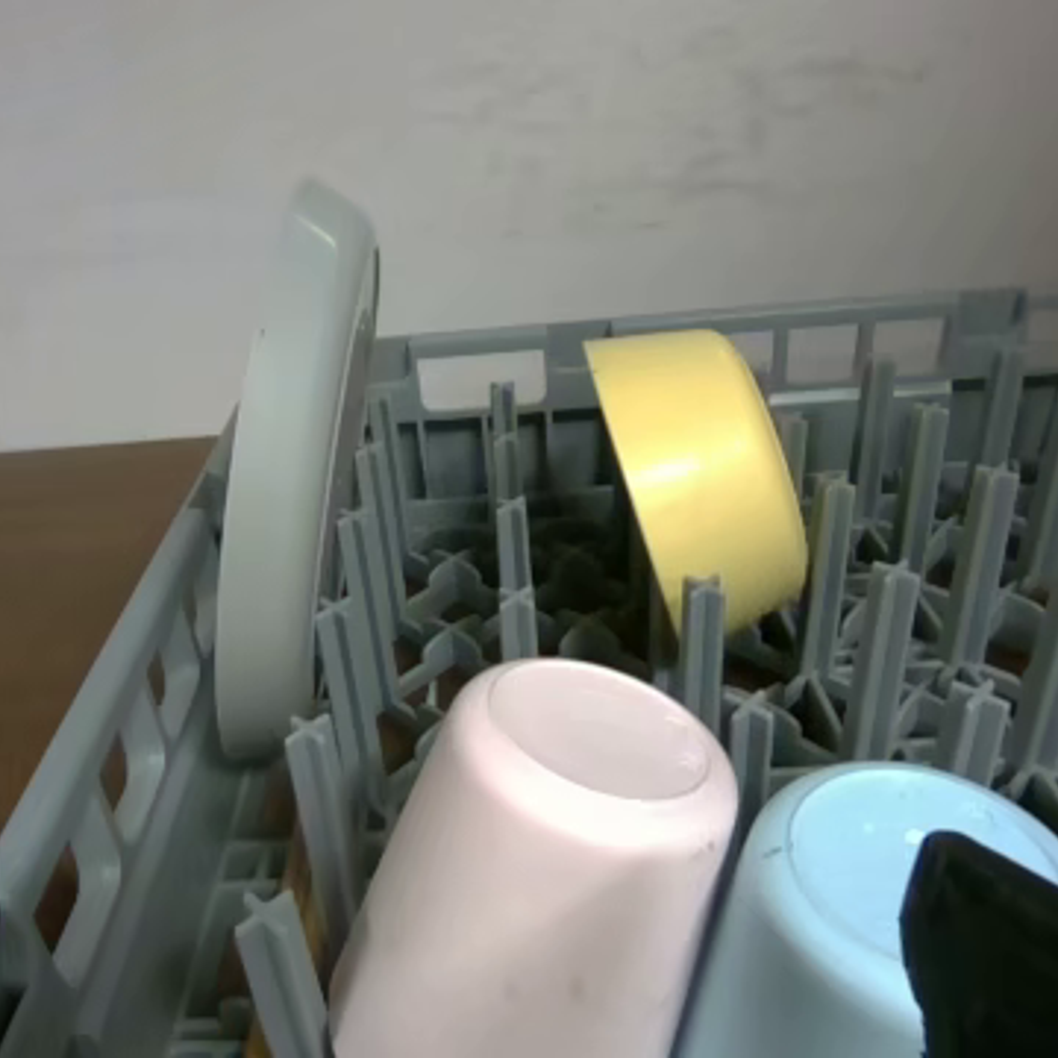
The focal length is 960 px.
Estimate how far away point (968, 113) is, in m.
0.53
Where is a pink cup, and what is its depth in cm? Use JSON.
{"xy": [539, 824], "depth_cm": 17.2}
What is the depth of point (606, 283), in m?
0.59
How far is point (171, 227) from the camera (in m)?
0.58
